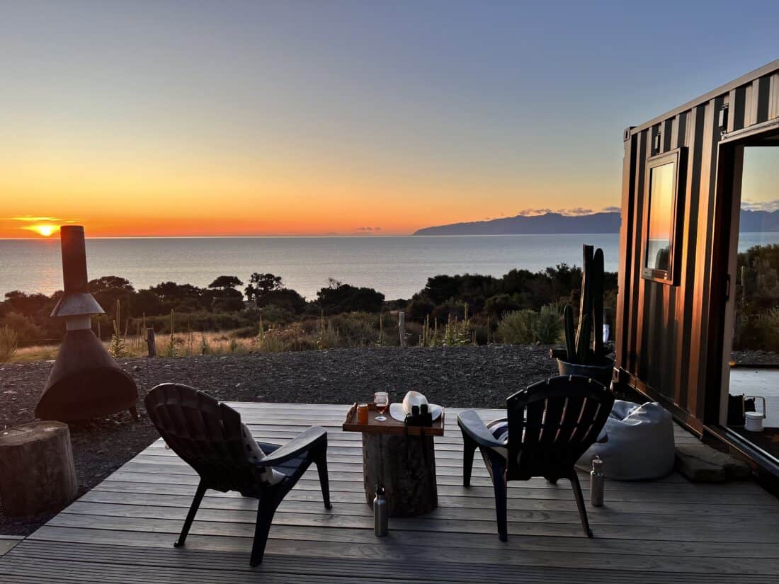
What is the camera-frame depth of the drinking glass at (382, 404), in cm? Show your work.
Edge pixels: (380, 391), (382, 421)
Physical size parallel to the image plane ≈ 17.1 cm
Size in the image = √((382 − 380)² + (421 − 391)²) = 30 px
Focal length ≈ 500 px
Depth = focal length × physical size / size in the image = 500 × 17.1 / 30 = 285.0 cm
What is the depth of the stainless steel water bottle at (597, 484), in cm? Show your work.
Edge pixels: (597, 455), (597, 507)
Physical size parallel to the image plane ≈ 28.3 cm
Size in the image = 507 − 455 = 52 px
Depth = focal length × physical size / size in the image = 500 × 28.3 / 52 = 272.1 cm
